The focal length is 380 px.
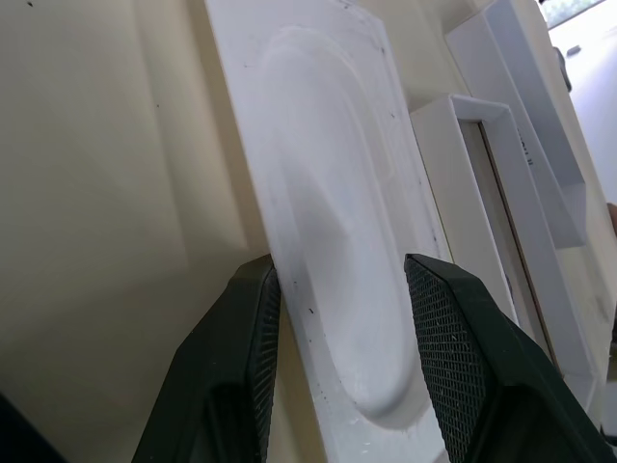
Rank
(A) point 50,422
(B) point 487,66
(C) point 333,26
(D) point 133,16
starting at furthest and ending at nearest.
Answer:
(B) point 487,66 > (C) point 333,26 > (D) point 133,16 > (A) point 50,422

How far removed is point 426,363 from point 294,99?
0.331ft

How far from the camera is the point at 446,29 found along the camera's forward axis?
28.0cm

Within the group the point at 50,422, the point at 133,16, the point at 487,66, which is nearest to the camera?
the point at 50,422

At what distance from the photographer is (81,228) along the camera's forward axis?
0.079 metres

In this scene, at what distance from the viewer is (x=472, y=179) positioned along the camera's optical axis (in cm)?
17.7

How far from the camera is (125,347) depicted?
0.257 ft

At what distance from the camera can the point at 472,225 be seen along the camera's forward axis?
17.8cm

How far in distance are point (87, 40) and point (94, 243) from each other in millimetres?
49

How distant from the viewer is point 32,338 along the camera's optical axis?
69 millimetres

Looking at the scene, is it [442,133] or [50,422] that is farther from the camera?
[442,133]

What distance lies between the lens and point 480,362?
0.202 ft

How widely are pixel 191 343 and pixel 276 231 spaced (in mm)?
41

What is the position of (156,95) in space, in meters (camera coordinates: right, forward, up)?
(-0.040, 0.098, 0.036)

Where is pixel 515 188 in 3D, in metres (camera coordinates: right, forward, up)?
(0.144, 0.266, 0.031)

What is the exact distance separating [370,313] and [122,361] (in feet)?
0.280

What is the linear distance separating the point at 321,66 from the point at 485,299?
4.60 inches

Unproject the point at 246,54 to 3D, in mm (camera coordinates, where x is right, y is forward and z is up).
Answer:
(-20, 119, 56)

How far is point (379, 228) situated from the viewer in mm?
158

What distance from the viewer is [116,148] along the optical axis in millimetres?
88

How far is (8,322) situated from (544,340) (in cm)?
30.7

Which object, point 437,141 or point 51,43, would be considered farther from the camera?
point 437,141

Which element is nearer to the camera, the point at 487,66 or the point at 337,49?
the point at 337,49
